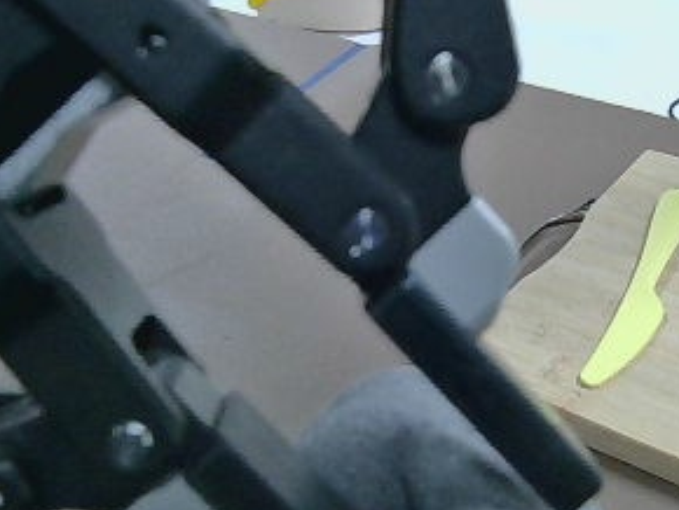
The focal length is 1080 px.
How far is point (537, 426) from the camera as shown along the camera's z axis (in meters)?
0.149

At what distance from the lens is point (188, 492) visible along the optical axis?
0.147 meters

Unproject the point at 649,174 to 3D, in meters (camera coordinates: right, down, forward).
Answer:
(0.188, -0.049, 0.651)

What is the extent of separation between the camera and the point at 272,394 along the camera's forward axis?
21.29 inches

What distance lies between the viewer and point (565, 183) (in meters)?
0.676

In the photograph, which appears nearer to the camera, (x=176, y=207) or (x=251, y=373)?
(x=251, y=373)

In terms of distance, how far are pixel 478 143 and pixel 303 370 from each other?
0.244 m

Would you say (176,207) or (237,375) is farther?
(176,207)

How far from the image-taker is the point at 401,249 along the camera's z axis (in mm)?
138

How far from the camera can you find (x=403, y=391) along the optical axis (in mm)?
178

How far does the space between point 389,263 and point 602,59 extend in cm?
95.2

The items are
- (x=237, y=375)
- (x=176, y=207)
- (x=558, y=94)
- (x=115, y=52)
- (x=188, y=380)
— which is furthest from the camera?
(x=558, y=94)

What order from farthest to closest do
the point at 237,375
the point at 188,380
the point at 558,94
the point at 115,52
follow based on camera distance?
the point at 558,94 > the point at 237,375 > the point at 188,380 > the point at 115,52

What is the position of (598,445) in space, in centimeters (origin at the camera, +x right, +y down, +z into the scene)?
(11.9, 8.8, 48.9)

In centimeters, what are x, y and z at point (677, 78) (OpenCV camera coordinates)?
(31.2, -16.3, 99.8)

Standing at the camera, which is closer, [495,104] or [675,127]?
[495,104]

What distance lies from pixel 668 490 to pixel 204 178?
0.370 metres

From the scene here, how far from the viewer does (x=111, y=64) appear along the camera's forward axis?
0.418 ft

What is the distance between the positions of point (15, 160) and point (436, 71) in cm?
5.3

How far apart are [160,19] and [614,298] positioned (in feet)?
1.522

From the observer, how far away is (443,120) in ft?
0.464

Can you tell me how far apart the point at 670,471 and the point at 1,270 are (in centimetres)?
39.8

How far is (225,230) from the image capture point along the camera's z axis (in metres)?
0.663
